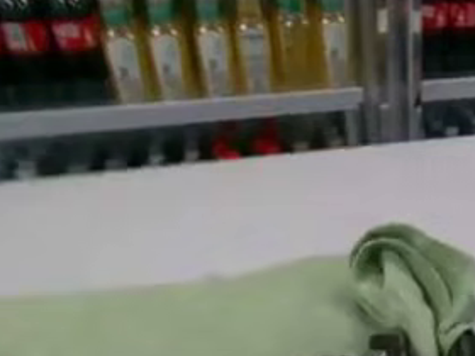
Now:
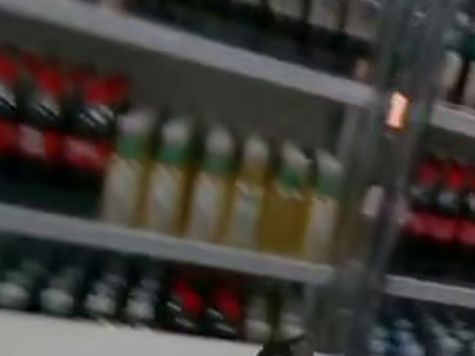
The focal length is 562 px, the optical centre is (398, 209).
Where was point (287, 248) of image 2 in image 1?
[311, 80]
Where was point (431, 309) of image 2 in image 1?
out of view
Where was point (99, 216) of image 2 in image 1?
[115, 98]
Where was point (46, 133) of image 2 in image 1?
[26, 24]
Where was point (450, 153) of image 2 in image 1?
out of view
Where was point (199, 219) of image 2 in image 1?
[213, 74]
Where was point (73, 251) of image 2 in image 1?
[111, 143]
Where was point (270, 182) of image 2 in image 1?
[271, 14]
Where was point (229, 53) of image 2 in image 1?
out of view
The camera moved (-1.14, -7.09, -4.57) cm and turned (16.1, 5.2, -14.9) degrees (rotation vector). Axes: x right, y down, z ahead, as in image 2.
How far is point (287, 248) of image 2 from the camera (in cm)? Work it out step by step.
Match in image 1: (311, 80)
Lens distortion: small
Corrected for the turn = (311, 80) rotated by (-16.1, -5.2, 14.9) degrees = (277, 213)
Shift in y = 213 − 248 = -35 px
Pixels from centre = 213 − 209 = 4 px
Depth = (focal length × move down − pixels from centre × move ahead) / shift = (562 × (-7.09) − 4 × (-4.57)) / (-35) = (-3984.58 − (-18.28)) / (-35) = -3966.3 / (-35) = 113.3 cm
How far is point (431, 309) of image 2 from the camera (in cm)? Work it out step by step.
Match in image 1: out of view, so can't triangulate
Depth by eye ≈ 143.5 cm
